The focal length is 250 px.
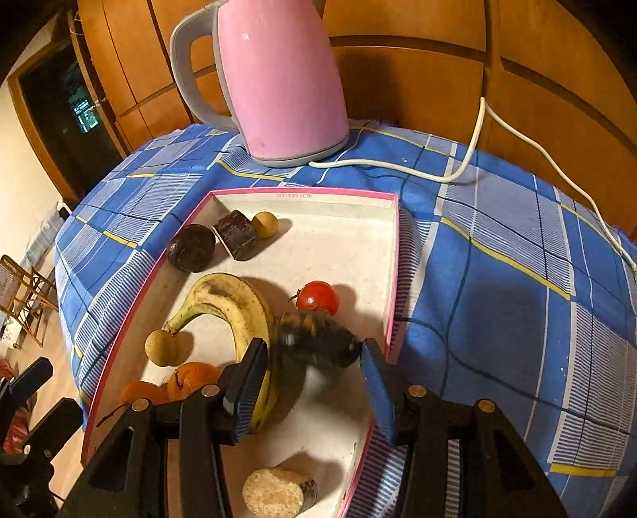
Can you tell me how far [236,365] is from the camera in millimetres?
91

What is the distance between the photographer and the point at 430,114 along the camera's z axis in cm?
29.1

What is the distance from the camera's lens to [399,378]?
8.4cm

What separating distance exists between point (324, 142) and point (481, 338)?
260 mm

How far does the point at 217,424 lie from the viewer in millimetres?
64

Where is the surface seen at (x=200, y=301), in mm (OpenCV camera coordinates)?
(-81, 16, 163)

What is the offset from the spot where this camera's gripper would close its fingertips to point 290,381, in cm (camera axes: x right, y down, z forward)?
(-1.5, 2.7, 1.2)

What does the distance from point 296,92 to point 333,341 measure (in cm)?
25.0

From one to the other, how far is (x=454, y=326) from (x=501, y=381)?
0.183ft

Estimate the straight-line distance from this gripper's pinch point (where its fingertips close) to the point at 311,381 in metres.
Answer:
0.028

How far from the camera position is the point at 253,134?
0.257 m

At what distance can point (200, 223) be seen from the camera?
222mm

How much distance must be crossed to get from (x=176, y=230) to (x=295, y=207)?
5.17 inches

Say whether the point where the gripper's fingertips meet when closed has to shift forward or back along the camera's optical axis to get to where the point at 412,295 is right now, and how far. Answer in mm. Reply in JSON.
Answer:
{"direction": "forward", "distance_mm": 21}

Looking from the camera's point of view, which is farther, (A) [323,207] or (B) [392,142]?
(B) [392,142]

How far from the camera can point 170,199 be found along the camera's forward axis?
310 millimetres

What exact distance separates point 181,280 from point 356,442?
192mm

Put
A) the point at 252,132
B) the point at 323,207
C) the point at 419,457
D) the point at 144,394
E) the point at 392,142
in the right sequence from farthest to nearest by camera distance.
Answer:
the point at 392,142
the point at 252,132
the point at 323,207
the point at 144,394
the point at 419,457

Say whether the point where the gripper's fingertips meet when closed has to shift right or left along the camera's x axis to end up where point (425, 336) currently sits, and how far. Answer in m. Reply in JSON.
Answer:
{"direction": "right", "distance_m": 0.064}

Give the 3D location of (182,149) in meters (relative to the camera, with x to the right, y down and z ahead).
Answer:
(-0.297, -0.293, 0.444)

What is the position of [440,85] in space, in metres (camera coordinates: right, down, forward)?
(0.188, -0.287, 0.241)

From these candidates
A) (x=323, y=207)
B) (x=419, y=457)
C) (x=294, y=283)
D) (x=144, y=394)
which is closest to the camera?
(x=419, y=457)

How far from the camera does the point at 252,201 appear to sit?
226 millimetres

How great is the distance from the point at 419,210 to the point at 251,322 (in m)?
0.173

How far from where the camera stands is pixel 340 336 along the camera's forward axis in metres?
0.106

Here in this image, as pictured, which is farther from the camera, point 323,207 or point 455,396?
point 323,207

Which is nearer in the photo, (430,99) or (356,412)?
(356,412)
